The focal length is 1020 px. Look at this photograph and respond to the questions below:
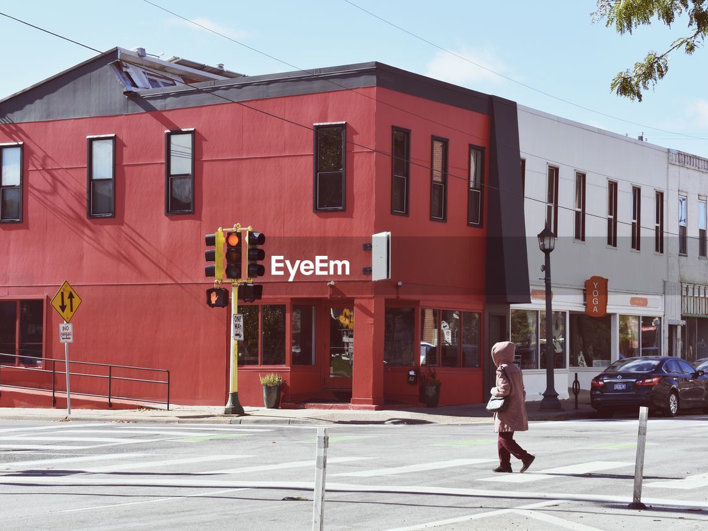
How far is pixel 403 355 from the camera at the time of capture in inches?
1043

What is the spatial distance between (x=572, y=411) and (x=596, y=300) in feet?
28.8

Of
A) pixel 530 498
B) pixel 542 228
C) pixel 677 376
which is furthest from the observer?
pixel 542 228

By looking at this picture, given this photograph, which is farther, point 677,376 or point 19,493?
point 677,376

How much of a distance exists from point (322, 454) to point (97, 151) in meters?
23.5

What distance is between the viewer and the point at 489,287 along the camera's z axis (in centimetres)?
2892

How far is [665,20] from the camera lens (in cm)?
879

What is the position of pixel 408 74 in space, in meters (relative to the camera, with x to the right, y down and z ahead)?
(1.40, -4.95, 26.50)

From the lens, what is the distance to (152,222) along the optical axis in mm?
28350

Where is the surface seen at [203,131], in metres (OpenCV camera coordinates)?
(-4.06, -3.64, 27.79)

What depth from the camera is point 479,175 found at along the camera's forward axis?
1142 inches

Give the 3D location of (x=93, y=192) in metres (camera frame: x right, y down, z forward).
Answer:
(-7.42, -2.08, 29.37)

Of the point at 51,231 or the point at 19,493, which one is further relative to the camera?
the point at 51,231

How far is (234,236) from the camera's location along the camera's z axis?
75.2ft

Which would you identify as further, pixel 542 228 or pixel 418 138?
pixel 542 228

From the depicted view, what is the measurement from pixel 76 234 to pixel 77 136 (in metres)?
2.84

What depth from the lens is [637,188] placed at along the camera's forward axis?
123 feet

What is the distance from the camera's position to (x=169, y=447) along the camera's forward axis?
1690 centimetres

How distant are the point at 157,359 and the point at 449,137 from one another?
10.0 m

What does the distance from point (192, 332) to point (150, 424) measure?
15.9 ft

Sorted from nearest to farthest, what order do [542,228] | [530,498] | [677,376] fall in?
[530,498] < [677,376] < [542,228]

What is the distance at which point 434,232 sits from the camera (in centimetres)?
2725

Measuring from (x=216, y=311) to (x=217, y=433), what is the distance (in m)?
7.75
